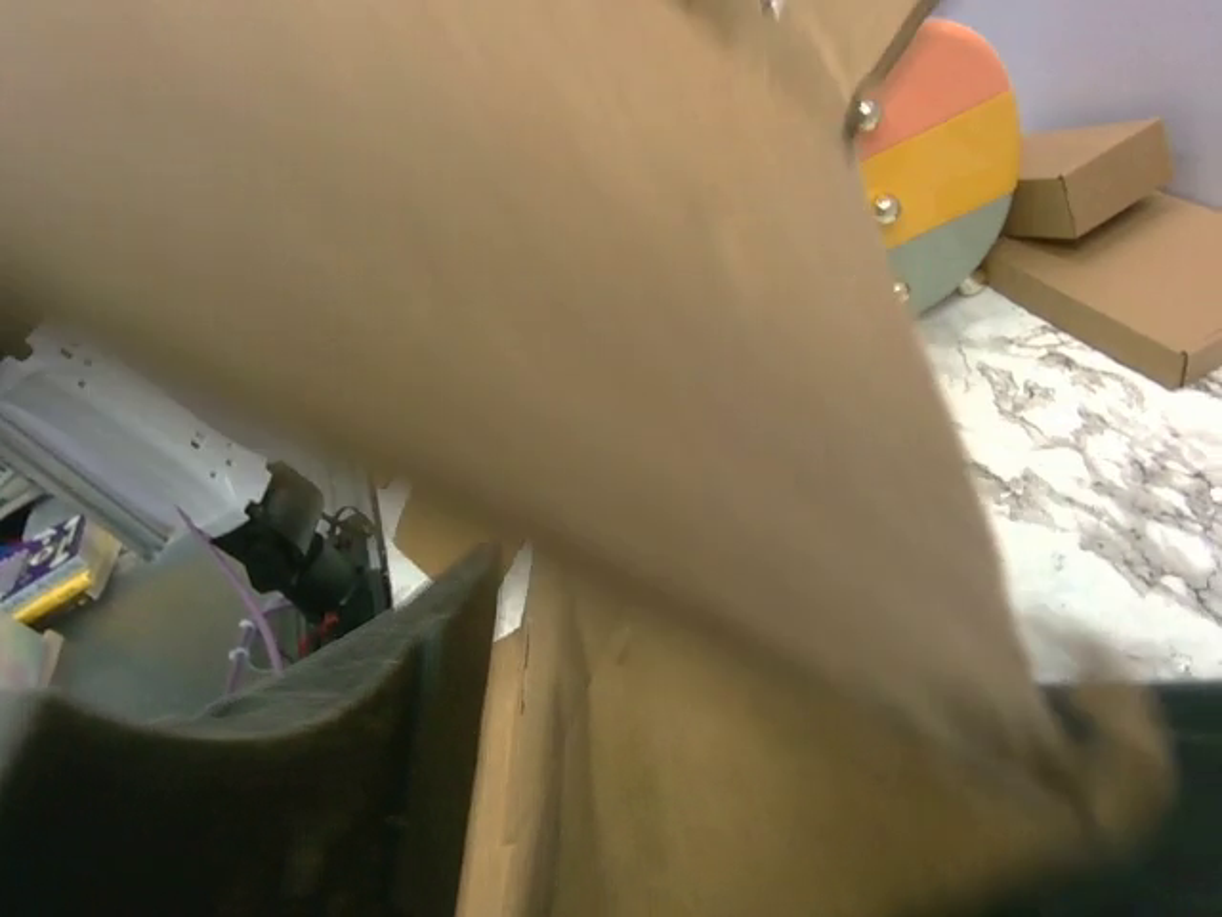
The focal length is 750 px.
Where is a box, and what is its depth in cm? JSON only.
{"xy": [1083, 172], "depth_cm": 55.6}
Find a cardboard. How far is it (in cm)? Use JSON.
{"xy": [1131, 291], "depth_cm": 55.3}
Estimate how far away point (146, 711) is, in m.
0.719
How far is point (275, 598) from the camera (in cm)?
73.4
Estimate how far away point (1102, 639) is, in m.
0.433
